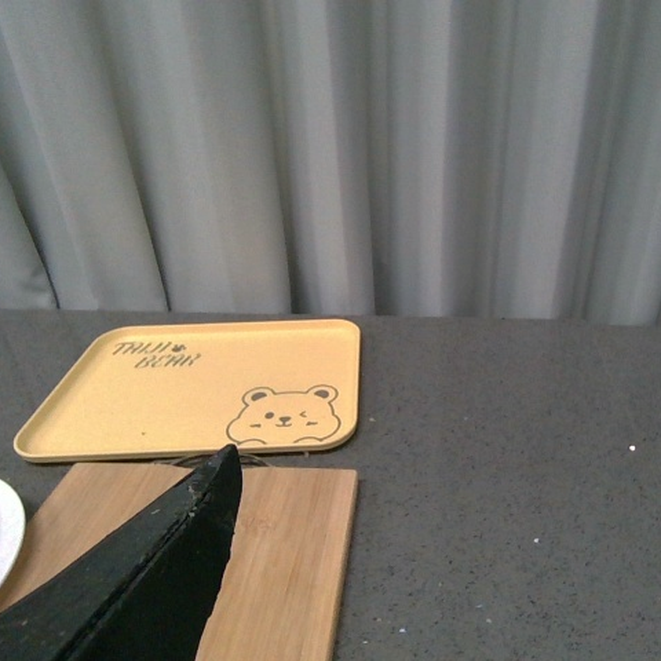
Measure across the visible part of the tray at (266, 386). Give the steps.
Physical size ≈ 31.4 cm
Opposite edges: (49, 396), (359, 383)
Size in the image = √((359 - 49)² + (396 - 383)²) = 310 px
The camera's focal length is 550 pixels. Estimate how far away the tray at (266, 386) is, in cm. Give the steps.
Distance from the camera = focal length × physical size / size in the image = 550 × 31.4 / 310 = 55.7 cm
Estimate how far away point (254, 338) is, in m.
0.664
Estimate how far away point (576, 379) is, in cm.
58.9
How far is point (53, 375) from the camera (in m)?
0.602
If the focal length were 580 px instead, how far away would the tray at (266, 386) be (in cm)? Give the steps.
Distance from the camera = focal length × physical size / size in the image = 580 × 31.4 / 310 = 58.7 cm
